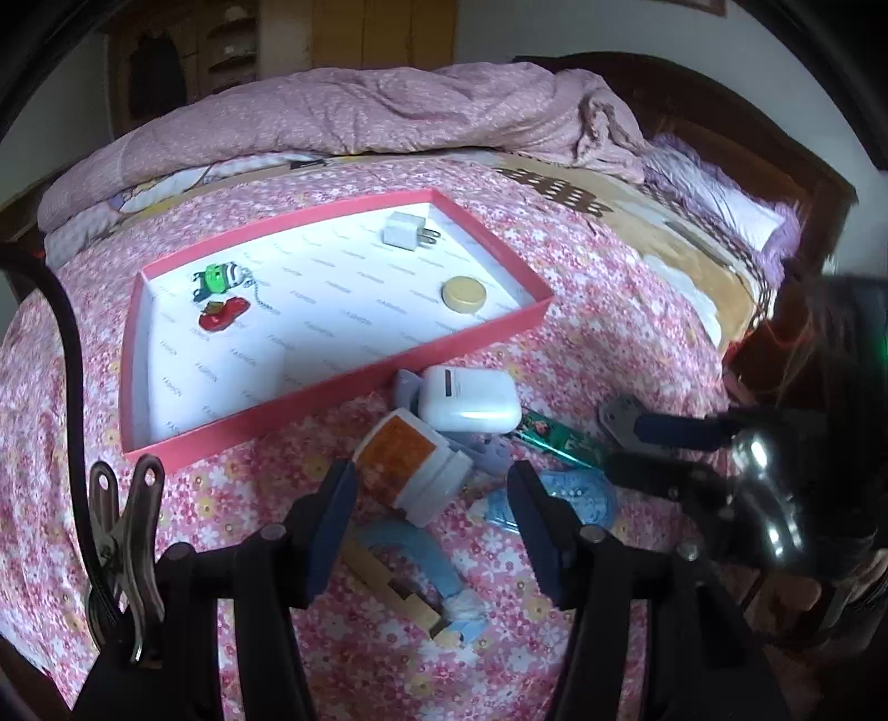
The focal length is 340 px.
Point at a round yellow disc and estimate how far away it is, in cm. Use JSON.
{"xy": [463, 293], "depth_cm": 23.4}
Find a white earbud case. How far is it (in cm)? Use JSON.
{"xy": [469, 400], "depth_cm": 17.4}
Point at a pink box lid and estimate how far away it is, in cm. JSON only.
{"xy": [332, 388], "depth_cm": 16.5}
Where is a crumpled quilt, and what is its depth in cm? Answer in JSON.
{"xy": [388, 111], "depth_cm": 57.3}
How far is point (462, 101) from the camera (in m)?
0.553
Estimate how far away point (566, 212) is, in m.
0.367
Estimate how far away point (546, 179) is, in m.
0.580
